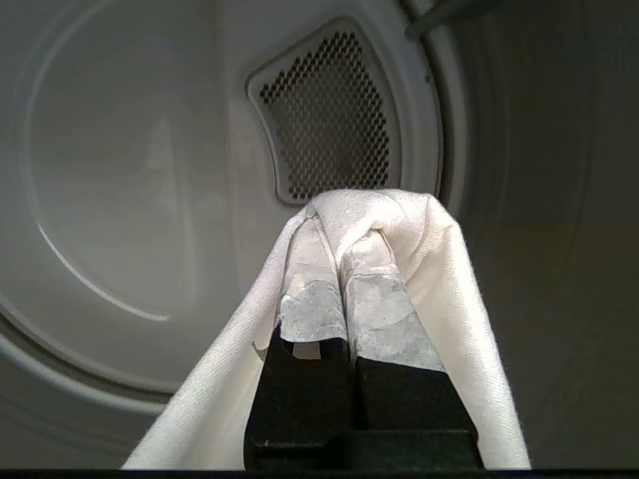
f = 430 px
Input: Q: distance between the point at (429,110) and the point at (179,112)? In cm, please. Leave out the unit.
Output: 30.1
Input: Q: distance between the point at (303,178) and the point at (85,60)? In cm, please. Leave out the unit.
Output: 28.7
Input: Q: distance between the point at (10,62) and the point at (47,100)? In cm, please. Leave out the unit.
Output: 5.0
Input: the point at (303,178) further than 100 cm from cam
True or false?
Output: False
